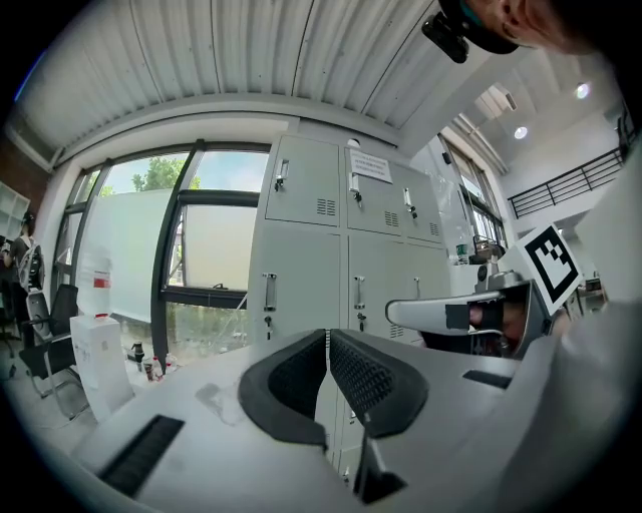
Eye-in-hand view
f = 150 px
What's the distance to the surface at x=216, y=148 from the camera position, in cm? Reply in plain English.
Answer:
The camera is 120.2 cm from the surface at x=216, y=148.
How much distance separates the camera from the surface at x=319, y=176, in cm? Reply in plain English.
Answer:
The surface at x=319, y=176 sits about 55.4 cm away.
Locate any locker doors with one point.
Answer:
x=301, y=271
